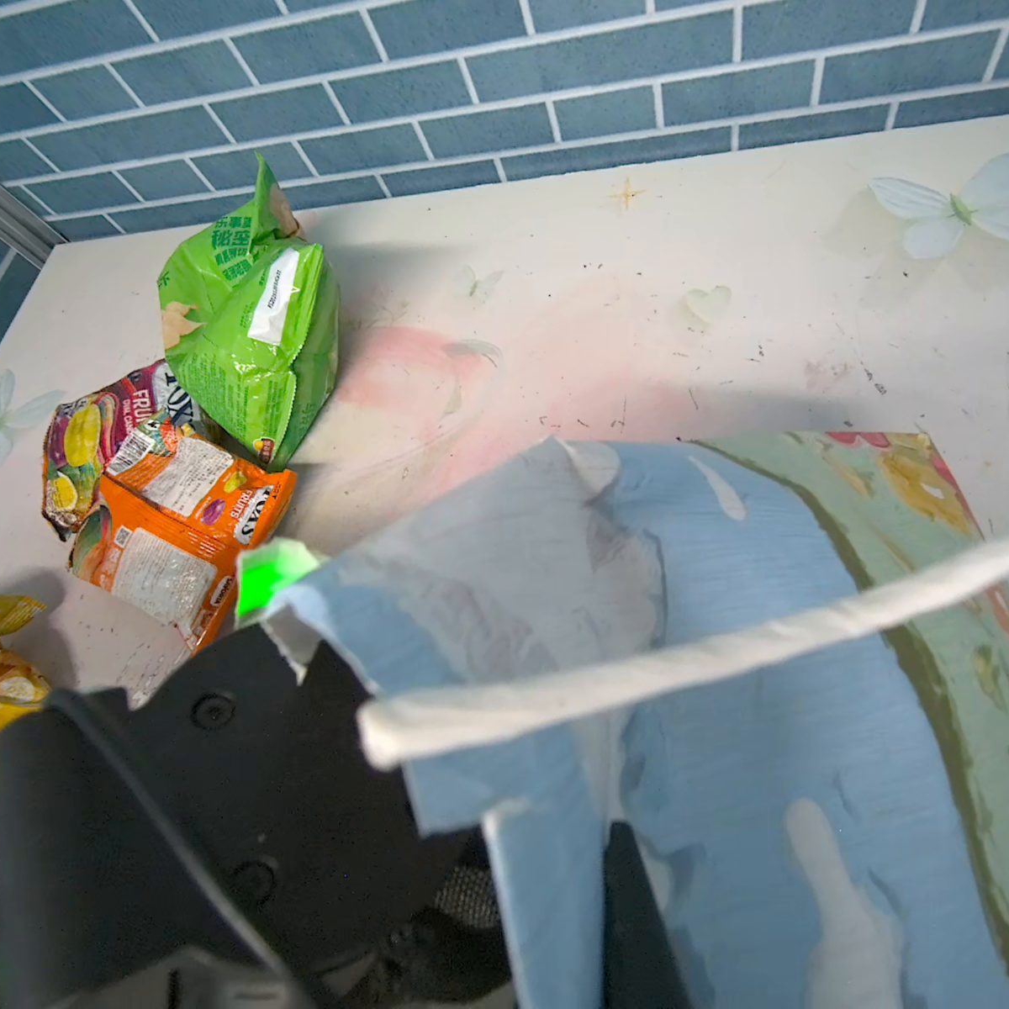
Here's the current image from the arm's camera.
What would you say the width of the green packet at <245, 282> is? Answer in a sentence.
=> In reality, the green packet at <245, 282> is 15.3 cm wide.
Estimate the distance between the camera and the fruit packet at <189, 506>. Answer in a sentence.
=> The fruit packet at <189, 506> appears at a camera distance of 39.1 cm.
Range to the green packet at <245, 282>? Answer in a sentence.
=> From where the picture was taken, the green packet at <245, 282> is about 39.5 cm away.
